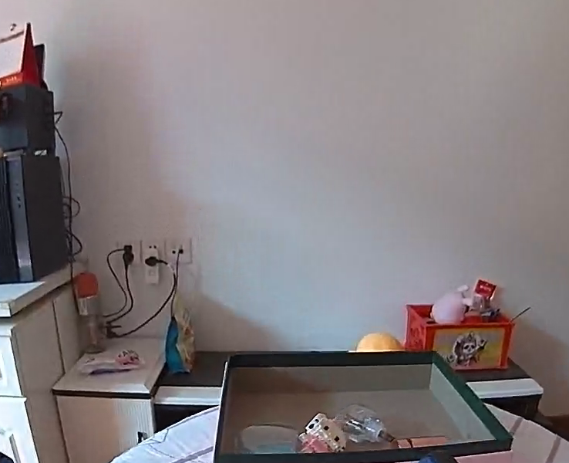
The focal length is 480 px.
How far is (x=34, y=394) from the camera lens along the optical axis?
1.077m

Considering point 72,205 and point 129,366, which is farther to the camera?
point 72,205

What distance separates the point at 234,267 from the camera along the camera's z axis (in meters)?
1.555

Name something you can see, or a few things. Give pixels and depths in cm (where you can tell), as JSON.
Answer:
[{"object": "clear bottle", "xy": [364, 425]}, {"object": "round teal lid", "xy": [262, 439], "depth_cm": 42.3}]

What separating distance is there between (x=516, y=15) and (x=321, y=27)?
2.546ft

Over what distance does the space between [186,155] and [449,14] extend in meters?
1.072

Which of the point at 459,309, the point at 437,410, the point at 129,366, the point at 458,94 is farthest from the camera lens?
the point at 458,94

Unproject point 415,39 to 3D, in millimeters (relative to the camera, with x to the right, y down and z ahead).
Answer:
(467, -677, 1528)

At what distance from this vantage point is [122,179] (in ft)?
4.955

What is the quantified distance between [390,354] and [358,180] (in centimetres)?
101.4

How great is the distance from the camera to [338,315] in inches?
62.56

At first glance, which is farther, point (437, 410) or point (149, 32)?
point (149, 32)

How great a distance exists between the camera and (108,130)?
1495 millimetres

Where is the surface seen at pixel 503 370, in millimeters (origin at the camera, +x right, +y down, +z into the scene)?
(734, 418, 1395)

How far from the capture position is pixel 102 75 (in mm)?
1479

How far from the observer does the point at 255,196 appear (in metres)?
1.540

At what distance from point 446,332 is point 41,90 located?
1.451 meters

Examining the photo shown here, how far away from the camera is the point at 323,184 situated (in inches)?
60.98
